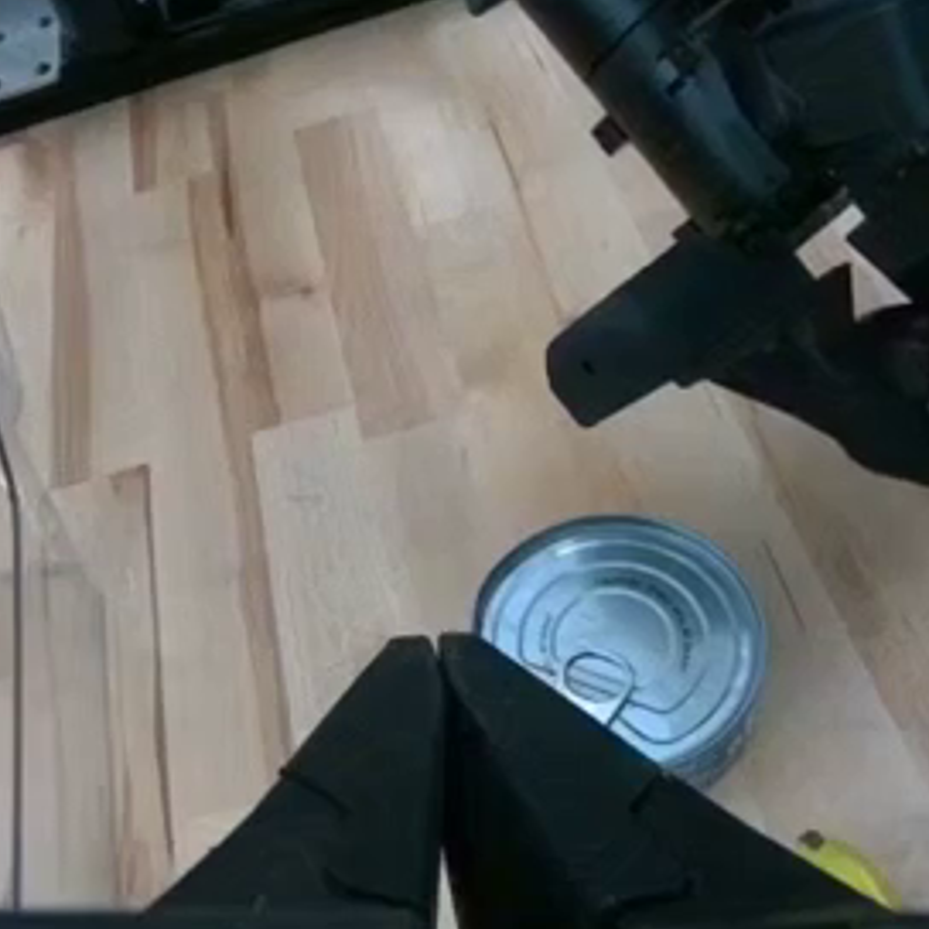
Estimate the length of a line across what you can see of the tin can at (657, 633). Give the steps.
Physical size ≈ 8.3 cm
Edge pixels: (528, 540), (757, 706)
Apparent size = √((757 − 528)² + (706 − 540)²) = 283 px
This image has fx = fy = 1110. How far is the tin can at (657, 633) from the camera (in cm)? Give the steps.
Distance = focal length × physical size ÷ apparent size = 1110 × 8.3 ÷ 283 = 32.6 cm
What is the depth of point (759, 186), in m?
0.300
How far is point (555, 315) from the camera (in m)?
0.447
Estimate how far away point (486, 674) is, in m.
0.095
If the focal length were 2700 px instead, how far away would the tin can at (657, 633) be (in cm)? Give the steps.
Distance = focal length × physical size ÷ apparent size = 2700 × 8.3 ÷ 283 = 79.2 cm
